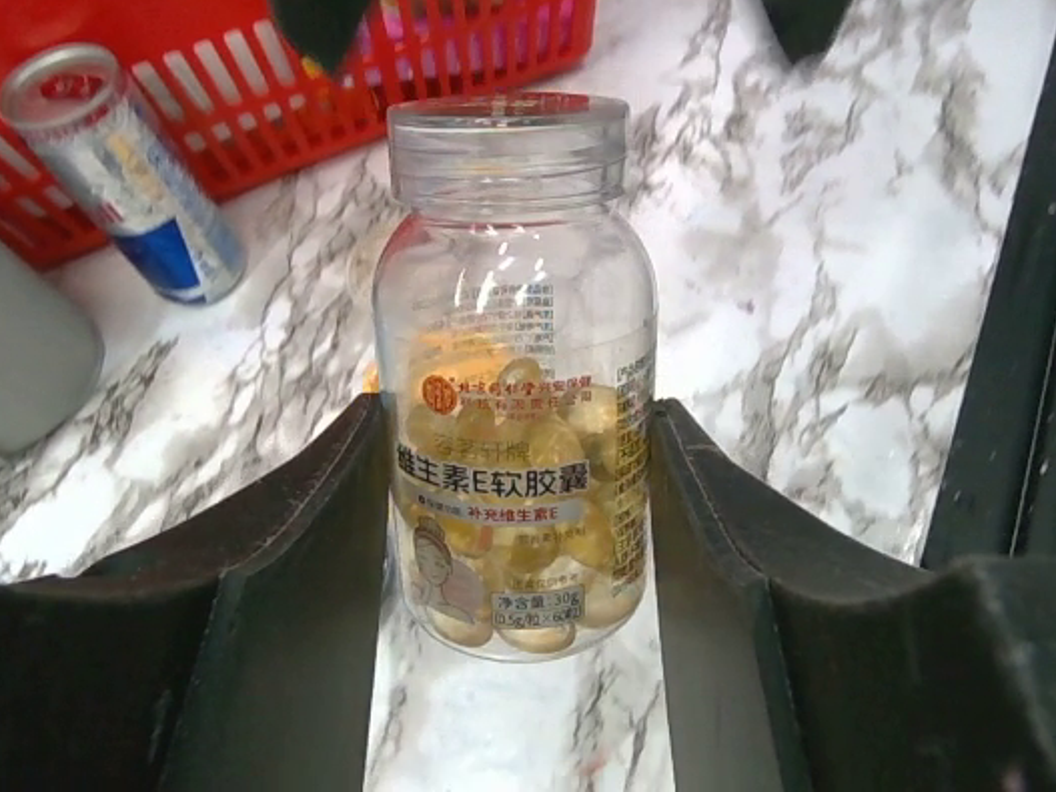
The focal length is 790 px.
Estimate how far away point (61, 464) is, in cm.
38.2
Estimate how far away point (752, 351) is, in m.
0.386
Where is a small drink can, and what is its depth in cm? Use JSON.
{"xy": [71, 101], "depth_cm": 32.5}
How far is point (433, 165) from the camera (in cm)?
11.5
